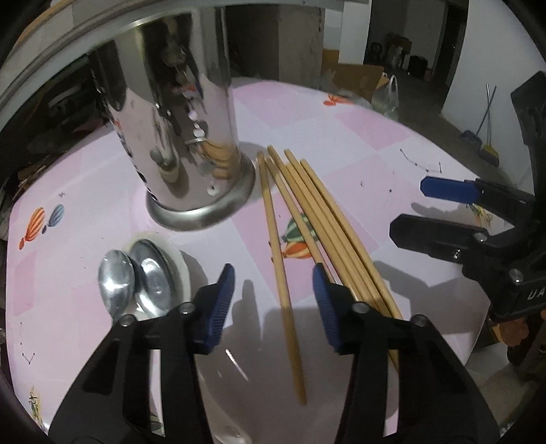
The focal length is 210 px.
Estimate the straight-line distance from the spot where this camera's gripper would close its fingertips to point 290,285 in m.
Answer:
0.03

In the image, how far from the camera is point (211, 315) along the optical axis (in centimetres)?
7.5

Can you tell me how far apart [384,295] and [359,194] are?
0.10m

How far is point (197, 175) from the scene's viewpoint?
5.76 inches

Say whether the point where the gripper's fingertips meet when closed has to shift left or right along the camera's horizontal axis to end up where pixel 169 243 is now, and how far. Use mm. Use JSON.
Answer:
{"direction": "left", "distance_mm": 73}

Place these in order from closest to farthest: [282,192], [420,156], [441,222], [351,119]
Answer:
[441,222], [282,192], [420,156], [351,119]

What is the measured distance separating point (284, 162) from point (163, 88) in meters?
0.15

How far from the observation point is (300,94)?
333 millimetres

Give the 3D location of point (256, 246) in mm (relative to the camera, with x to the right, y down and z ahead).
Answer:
(-14, 23, 166)

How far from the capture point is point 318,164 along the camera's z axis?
0.22m

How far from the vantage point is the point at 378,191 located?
0.653ft

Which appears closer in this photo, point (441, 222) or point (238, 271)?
point (441, 222)

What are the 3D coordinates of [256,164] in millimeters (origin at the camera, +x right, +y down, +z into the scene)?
(-19, -57, 221)

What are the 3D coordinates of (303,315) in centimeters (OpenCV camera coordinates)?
(2.0, 6.9, 13.4)

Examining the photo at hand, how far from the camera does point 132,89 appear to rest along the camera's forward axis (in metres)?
0.08

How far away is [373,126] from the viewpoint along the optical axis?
0.28m

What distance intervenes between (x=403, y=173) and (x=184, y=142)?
0.772 feet

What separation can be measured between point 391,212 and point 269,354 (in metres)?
0.17

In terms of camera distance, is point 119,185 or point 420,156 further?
point 420,156

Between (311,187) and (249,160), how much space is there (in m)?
0.08

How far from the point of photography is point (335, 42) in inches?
34.02

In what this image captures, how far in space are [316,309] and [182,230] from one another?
12.9cm

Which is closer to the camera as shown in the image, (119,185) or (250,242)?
(250,242)

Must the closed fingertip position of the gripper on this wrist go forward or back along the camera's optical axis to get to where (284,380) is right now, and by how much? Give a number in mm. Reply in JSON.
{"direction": "back", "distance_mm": 24}

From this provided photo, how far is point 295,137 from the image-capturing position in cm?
25.1

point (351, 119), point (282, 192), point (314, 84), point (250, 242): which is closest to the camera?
point (250, 242)

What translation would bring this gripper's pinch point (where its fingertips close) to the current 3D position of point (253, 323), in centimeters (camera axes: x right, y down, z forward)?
(-1.4, 3.9, 0.0)
